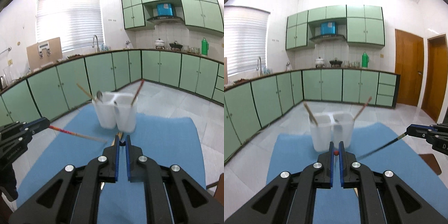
Query: what's the gap in depth from the blue mat at [164, 137] to the spoon at [99, 95]
a. 2.7cm
b. 5.9cm
c. 1.3cm
Result: b
Query: what depth is the white two-compartment holder at [116, 113] at
a. 22.8cm
b. 52.3cm
c. 15.1cm
d. 34.6cm
Result: d
Query: Need depth of the surface at [58, 119] from the camera.
a. 142.5cm
b. 283.6cm
Result: a
Query: How far off is the surface at [140, 127] from whoever took this picture?
a. 39.7cm
b. 73.2cm
c. 134.7cm
Result: a
Query: Tell me the distance from the viewpoint to the surface at [144, 197].
a. 18.6cm
b. 10.3cm
Result: a
Query: Report the point-to-point distance between the blue mat at [164, 137] and the white two-compartment holder at [116, 113].
a. 19.1cm
b. 26.8cm
Result: a
Query: what is distance of the surface at [192, 65] to the camera
a. 129.1cm
b. 206.9cm
Result: a
Query: In this picture, how far from the camera is the surface at [131, 164]?
a. 10.8cm
b. 7.4cm
Result: b
